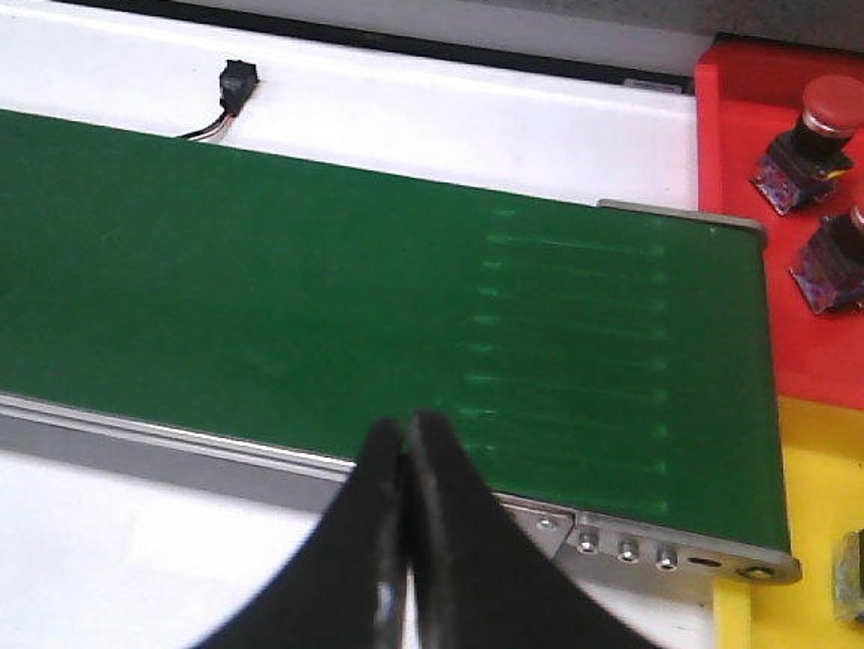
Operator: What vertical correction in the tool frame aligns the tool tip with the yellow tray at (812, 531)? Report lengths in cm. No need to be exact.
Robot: 15 centimetres down
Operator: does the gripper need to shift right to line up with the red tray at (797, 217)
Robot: Yes
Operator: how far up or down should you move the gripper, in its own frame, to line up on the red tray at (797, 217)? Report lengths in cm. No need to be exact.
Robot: 5 centimetres down
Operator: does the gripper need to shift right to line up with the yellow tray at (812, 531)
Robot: Yes
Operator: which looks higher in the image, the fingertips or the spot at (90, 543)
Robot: The fingertips
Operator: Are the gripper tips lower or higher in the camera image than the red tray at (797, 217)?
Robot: Lower
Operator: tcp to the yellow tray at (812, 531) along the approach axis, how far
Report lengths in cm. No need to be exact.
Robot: Roughly 17 centimetres
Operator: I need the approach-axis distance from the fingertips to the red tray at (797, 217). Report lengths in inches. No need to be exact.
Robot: Roughly 13 inches
